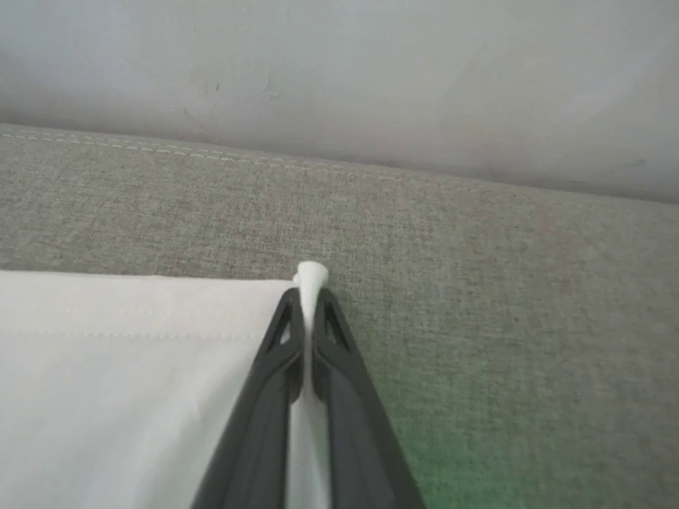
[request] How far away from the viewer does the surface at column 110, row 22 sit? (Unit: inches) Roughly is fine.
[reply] About 6 in
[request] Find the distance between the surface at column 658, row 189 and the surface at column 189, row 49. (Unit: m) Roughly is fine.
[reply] About 0.29 m
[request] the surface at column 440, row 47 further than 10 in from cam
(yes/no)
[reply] No
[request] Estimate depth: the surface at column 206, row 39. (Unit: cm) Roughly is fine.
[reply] About 15 cm
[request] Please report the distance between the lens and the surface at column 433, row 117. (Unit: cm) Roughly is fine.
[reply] About 19 cm
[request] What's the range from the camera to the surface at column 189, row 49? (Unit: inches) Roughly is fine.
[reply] About 6 in
